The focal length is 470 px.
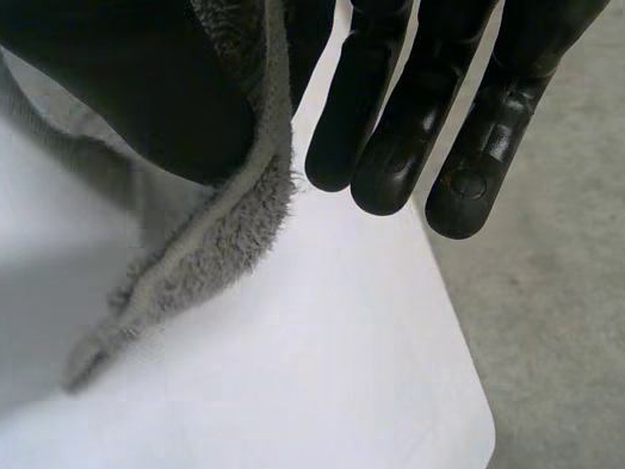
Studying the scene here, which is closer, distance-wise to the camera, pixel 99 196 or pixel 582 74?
pixel 99 196

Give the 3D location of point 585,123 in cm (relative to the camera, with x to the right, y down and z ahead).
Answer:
(37.2, -15.2, 63.3)

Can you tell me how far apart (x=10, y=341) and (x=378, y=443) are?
38.2 cm

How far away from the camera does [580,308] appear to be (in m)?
0.68

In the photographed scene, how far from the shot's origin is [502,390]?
760 mm

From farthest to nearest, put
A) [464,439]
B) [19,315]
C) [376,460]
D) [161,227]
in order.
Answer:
[464,439] > [376,460] > [161,227] > [19,315]

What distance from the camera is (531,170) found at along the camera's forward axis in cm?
68.2

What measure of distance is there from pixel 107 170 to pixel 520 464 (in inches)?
30.19

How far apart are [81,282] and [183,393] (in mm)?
110

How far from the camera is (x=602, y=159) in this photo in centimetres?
62.9

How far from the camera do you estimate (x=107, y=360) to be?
319 millimetres

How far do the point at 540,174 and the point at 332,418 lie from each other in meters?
0.46

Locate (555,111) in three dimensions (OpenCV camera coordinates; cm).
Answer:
(34.1, -17.2, 65.2)

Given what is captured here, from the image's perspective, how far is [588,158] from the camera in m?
0.64

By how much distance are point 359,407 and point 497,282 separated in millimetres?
350

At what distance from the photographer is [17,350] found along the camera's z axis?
28.2cm

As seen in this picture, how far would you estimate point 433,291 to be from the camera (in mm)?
753

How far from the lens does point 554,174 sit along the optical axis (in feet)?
2.18

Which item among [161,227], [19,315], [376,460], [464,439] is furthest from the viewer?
[464,439]

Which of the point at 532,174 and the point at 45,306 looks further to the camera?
the point at 532,174

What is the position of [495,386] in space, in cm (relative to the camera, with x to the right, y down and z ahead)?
(29.8, 24.7, 76.6)

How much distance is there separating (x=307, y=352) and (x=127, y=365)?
0.19m

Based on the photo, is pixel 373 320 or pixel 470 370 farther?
pixel 470 370
